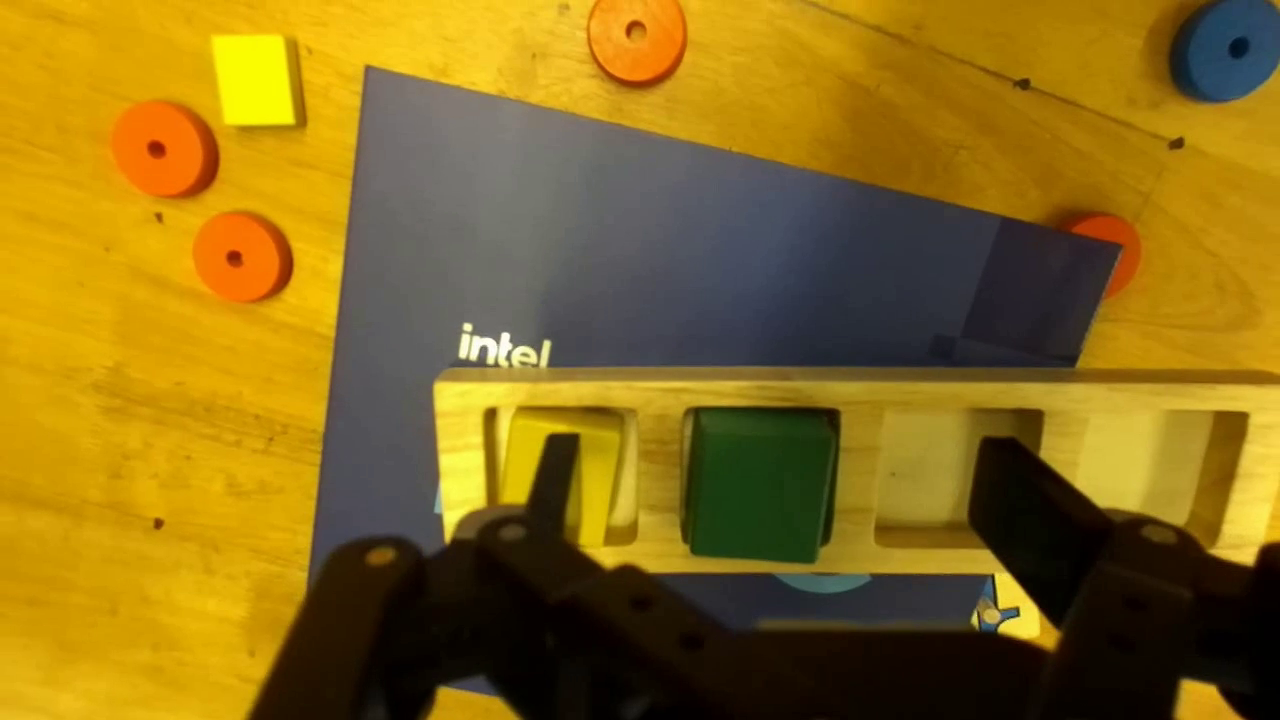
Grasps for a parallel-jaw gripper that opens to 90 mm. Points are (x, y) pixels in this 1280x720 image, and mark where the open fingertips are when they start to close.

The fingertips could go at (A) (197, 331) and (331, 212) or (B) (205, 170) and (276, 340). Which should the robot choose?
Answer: A

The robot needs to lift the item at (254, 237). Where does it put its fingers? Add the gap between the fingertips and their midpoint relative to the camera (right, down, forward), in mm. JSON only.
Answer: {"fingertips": [[179, 262], [313, 255]], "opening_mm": 57, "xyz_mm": [-166, -44, 307]}

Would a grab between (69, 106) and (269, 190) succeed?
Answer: Yes

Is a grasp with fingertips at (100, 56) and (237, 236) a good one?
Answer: No

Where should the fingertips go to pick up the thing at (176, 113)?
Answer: [[158, 69], [183, 221]]

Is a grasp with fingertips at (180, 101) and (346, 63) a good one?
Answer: No

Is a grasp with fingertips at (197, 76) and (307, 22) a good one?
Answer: Yes

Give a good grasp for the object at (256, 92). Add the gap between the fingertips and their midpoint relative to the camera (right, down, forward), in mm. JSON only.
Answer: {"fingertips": [[200, 85], [328, 83]], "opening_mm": 50, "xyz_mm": [-148, -110, 287]}

